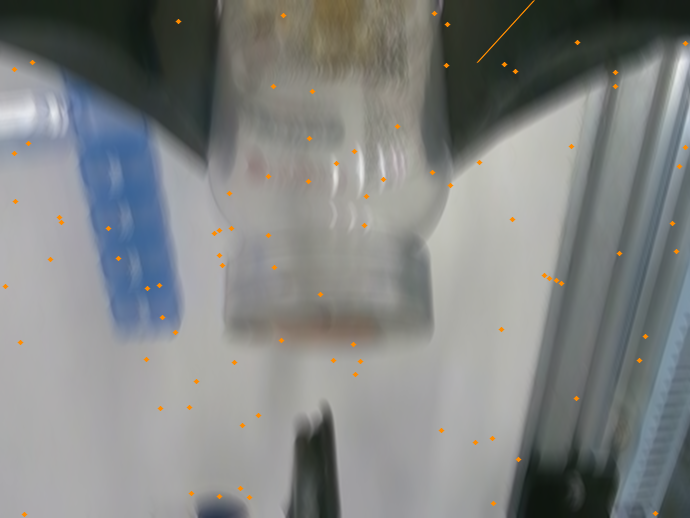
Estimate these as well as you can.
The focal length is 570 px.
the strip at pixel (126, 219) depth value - 0.310 m
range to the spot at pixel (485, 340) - 0.390 m
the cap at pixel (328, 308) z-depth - 0.091 m
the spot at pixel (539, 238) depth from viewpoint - 0.361 m
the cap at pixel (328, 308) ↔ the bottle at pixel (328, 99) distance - 0.036 m
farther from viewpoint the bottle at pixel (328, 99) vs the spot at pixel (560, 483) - The spot at pixel (560, 483)
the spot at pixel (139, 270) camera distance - 0.324 m
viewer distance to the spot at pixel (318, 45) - 0.100 m
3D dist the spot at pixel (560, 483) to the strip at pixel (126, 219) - 0.368 m
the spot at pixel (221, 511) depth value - 0.423 m
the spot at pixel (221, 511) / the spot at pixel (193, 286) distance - 0.181 m
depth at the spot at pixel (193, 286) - 0.356 m
